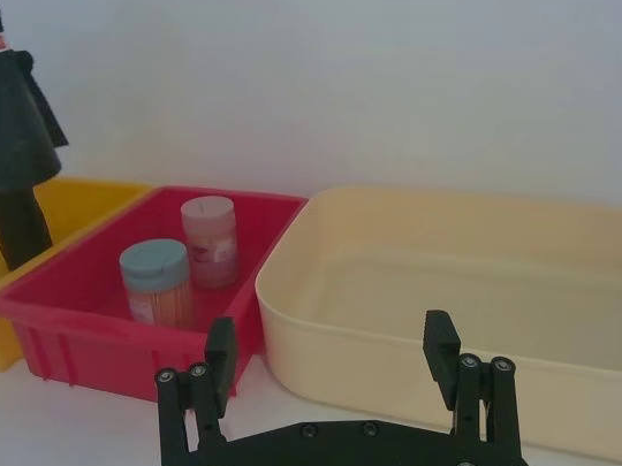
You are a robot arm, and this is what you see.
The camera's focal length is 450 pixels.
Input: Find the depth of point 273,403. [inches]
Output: 13.2 in
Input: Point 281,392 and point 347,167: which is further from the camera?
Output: point 347,167
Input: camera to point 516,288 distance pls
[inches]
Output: 17.7 in
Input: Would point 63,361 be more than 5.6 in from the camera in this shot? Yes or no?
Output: yes
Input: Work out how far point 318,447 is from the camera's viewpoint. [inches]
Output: 4.2 in
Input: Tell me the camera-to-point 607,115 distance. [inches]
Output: 16.7 in
